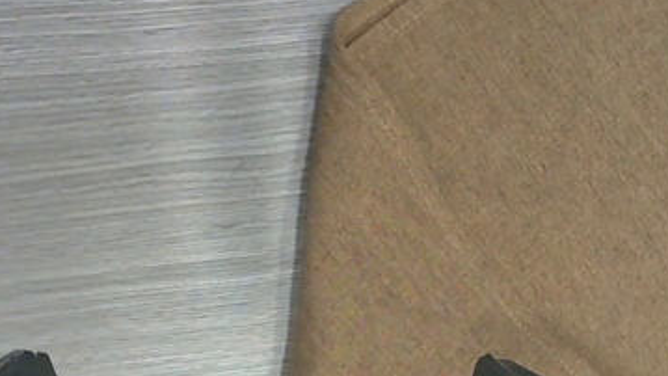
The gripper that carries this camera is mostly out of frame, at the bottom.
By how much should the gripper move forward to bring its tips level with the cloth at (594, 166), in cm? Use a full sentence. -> For the fingertips to be even with the cloth at (594, 166), the arm must advance 18.5 centimetres.
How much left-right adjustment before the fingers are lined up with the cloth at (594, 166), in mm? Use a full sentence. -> To line the gripper up with the cloth at (594, 166), it needs to move 158 millimetres to the right.
